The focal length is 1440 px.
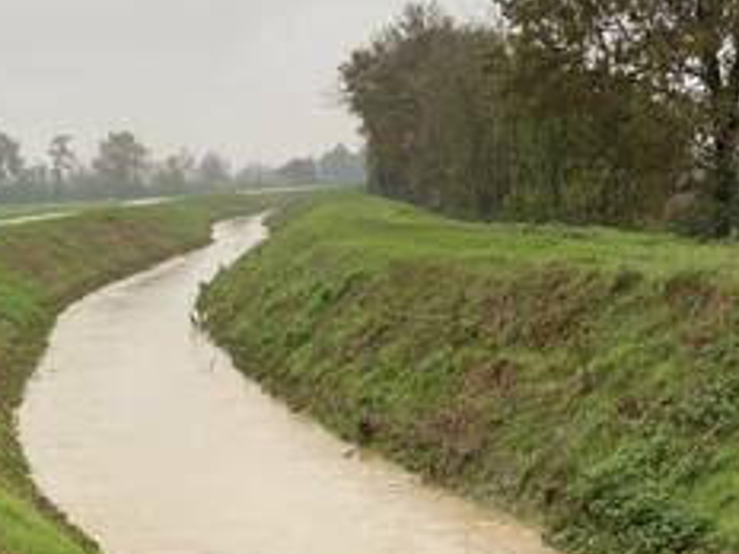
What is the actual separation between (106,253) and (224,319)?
2583 cm

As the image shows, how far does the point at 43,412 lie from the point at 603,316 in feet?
33.6

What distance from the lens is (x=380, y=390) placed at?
74.8ft

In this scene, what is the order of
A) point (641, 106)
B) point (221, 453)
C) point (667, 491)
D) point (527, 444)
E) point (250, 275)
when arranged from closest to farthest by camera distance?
point (667, 491) → point (527, 444) → point (221, 453) → point (641, 106) → point (250, 275)

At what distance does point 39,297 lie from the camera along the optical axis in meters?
44.3

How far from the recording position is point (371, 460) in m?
20.5

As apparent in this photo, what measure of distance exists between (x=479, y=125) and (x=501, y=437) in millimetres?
32477

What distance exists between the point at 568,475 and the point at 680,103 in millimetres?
14610

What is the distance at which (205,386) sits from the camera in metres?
27.7

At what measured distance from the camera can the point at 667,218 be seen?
107 feet

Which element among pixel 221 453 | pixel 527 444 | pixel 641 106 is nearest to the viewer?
pixel 527 444

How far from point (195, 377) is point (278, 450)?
7.85 metres

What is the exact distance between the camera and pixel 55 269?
168ft

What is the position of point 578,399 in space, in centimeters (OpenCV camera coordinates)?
(266, 156, 1815)

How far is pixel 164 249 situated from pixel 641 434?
5471 centimetres

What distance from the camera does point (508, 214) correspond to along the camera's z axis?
45.1 metres

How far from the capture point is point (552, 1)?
31.0 metres

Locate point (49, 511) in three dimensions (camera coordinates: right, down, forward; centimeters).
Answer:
(-352, 261, 1647)

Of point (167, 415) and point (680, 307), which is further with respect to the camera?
point (167, 415)

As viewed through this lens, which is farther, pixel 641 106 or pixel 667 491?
pixel 641 106

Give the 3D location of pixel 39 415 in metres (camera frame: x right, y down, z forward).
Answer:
(-5.40, 2.31, 24.61)

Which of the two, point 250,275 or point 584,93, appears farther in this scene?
point 250,275

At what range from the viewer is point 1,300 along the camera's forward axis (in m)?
38.8
